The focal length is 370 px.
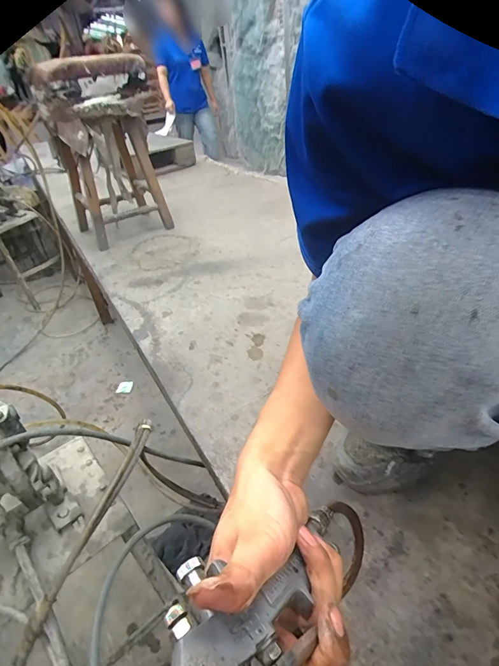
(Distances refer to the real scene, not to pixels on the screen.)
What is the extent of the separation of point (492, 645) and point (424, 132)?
486mm

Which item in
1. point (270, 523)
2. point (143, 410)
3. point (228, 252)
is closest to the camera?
point (270, 523)

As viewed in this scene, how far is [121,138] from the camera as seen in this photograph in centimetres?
132.2

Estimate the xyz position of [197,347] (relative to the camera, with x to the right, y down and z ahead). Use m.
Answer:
(-0.117, 0.034, 0.821)

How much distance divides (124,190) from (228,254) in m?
0.455

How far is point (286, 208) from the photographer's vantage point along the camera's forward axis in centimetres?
144.2

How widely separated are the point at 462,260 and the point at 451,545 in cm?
44.7

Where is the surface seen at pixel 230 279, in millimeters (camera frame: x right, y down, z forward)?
(-54, -154, 1047)

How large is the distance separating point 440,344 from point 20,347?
2140 millimetres

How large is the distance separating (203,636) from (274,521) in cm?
7.1

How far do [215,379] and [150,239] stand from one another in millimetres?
830

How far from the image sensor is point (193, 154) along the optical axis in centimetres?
218.4

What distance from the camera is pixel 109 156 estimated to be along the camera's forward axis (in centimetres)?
119.4

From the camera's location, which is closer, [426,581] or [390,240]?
[390,240]

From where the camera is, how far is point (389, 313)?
0.555 feet

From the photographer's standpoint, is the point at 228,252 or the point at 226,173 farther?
the point at 226,173

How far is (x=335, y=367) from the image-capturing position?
0.634 feet

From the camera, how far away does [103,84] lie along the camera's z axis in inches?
41.42

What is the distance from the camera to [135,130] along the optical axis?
118.9 cm

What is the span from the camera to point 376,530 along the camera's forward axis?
0.476 metres

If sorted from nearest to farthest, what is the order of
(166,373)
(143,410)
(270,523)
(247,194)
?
(270,523)
(166,373)
(143,410)
(247,194)

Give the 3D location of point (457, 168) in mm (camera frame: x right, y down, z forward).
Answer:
(116, -92, 204)

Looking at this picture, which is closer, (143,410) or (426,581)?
(426,581)
